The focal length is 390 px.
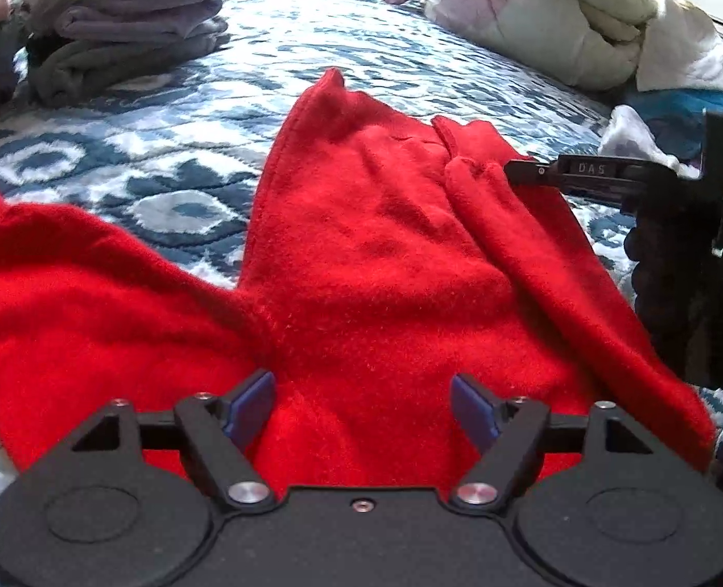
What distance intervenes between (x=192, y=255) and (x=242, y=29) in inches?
18.29

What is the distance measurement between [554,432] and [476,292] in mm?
123

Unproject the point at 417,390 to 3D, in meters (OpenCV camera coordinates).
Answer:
(0.024, 0.041, 0.160)

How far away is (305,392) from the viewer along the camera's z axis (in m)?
0.151

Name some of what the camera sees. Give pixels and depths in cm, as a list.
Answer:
- red garment (377,268): 19.6 cm

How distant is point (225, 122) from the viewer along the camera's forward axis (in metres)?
0.263

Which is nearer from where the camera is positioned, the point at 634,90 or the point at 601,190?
the point at 601,190

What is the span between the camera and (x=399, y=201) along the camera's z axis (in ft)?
0.767

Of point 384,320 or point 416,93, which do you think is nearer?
point 384,320

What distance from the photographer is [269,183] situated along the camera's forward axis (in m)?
0.204

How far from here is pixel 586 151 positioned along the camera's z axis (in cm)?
45.1

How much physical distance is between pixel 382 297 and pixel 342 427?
6.6cm

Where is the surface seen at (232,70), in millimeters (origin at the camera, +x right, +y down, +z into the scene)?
(-132, -228, 331)

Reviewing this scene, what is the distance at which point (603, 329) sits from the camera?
17.7 centimetres

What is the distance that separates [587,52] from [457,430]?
0.925 meters

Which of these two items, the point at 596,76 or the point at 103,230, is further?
the point at 596,76

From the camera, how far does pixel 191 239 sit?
0.612 ft

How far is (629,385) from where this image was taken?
162 millimetres
